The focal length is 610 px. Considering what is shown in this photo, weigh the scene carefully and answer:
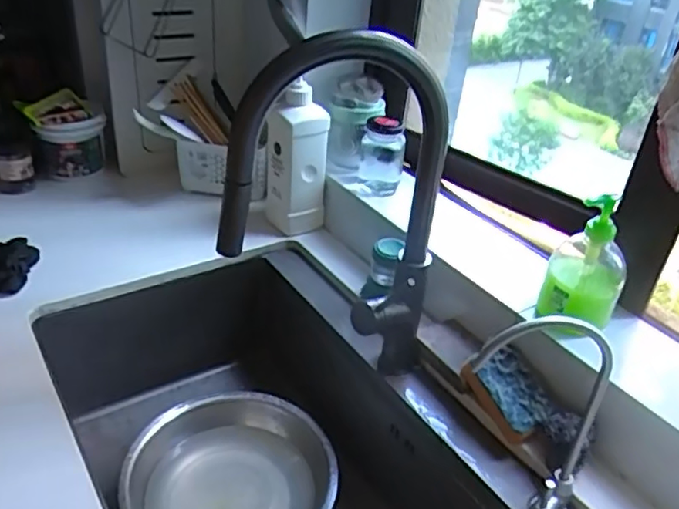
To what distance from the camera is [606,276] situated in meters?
0.701

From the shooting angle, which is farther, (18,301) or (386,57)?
(18,301)

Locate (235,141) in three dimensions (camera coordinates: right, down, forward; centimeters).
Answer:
(-9.7, -10.5, 56.6)

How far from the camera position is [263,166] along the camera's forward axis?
1.109 meters

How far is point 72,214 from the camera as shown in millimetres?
1022

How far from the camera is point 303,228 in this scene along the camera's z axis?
3.438ft

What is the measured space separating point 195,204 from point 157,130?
0.145m

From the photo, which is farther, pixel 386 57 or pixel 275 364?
pixel 275 364

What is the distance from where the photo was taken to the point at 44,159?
1098 mm

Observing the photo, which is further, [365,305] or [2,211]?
[2,211]

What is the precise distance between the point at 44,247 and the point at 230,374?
14.39 inches

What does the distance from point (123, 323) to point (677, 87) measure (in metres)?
0.828

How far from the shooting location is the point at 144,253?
3.074ft

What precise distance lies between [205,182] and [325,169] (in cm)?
25.0

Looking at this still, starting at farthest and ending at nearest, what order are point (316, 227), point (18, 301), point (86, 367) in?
point (316, 227) → point (86, 367) → point (18, 301)

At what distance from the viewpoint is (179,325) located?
1.019 m

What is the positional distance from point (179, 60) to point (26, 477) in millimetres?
790

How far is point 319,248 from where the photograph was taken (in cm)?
106.5

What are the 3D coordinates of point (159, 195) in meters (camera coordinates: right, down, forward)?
(-0.330, -0.108, 1.116)

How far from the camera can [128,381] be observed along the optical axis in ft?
3.249

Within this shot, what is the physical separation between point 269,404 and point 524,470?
0.396m

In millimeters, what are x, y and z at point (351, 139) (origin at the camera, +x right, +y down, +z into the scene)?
(20, -193, 1019)

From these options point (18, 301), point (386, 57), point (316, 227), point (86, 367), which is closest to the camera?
point (386, 57)
